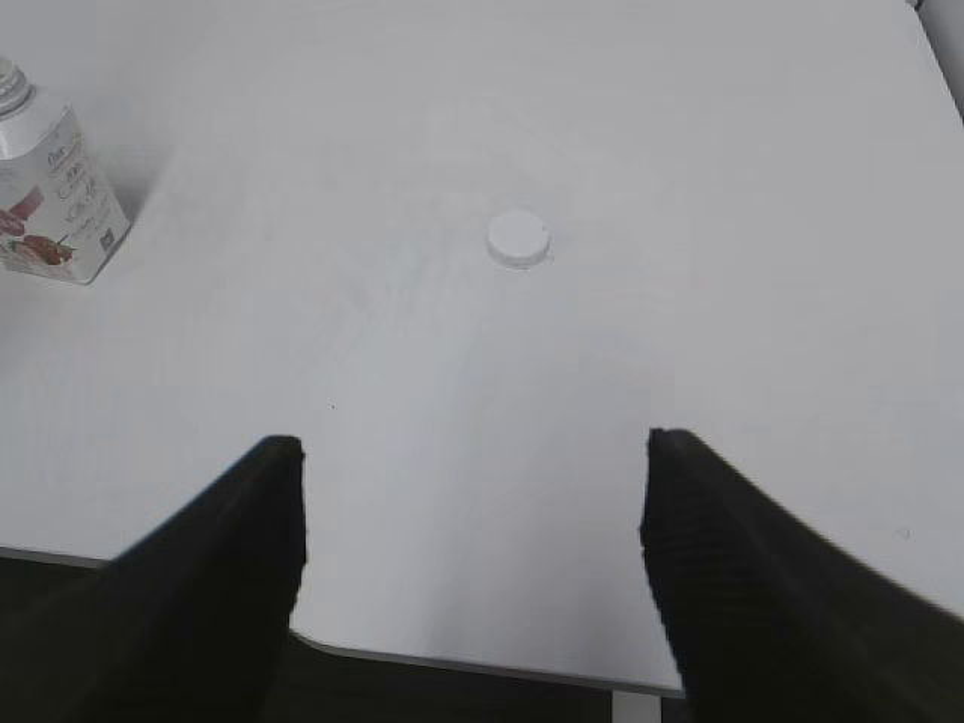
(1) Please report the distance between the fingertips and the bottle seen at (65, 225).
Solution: 37.8 cm
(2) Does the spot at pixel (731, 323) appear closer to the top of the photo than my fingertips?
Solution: yes
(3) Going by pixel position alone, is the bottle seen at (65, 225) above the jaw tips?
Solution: yes
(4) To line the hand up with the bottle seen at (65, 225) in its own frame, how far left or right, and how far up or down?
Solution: 22.1 cm to the left, 4.2 cm down
